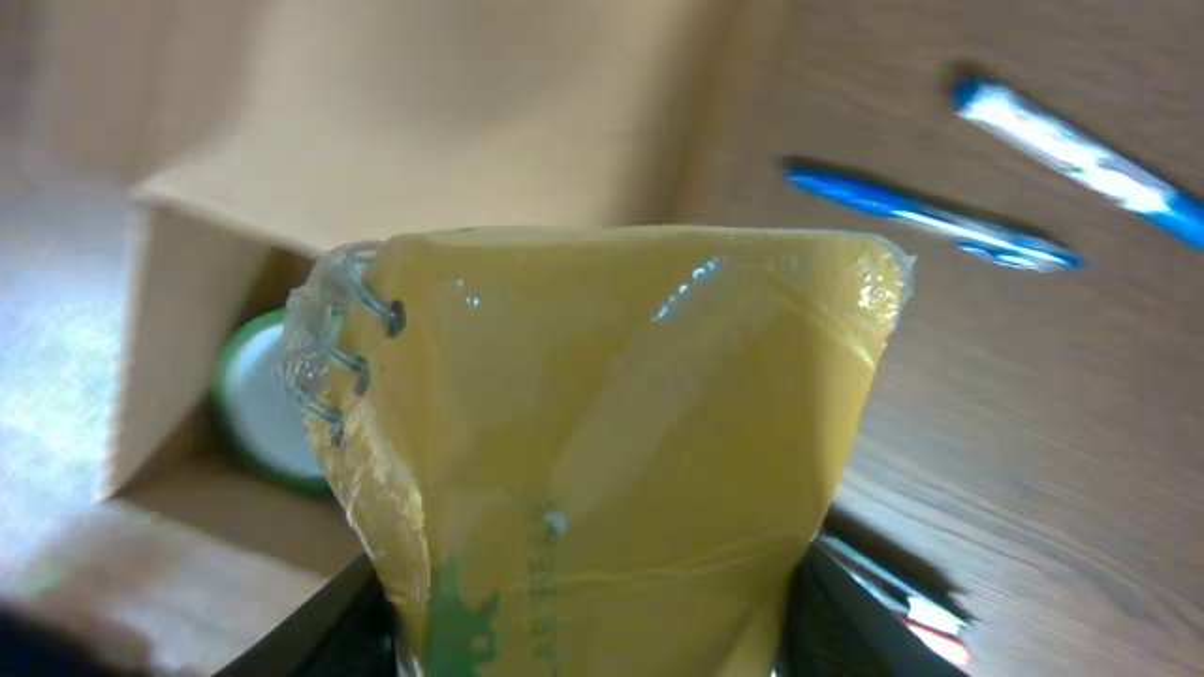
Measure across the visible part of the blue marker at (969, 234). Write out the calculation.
Real size ≈ 14.5 cm
Edge pixels: (788, 175), (1074, 268)
Size in the image = √((1074 − 788)² + (268 − 175)²) = 301 px
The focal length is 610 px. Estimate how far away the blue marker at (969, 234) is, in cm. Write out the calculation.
Distance = focal length × real size / size in the image = 610 × 14.5 / 301 = 29.4 cm
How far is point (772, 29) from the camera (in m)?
0.284
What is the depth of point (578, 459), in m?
0.069
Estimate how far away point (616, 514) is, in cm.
7.0
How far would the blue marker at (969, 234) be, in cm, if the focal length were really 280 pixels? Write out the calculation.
Distance = focal length × real size / size in the image = 280 × 14.5 / 301 = 13.5 cm
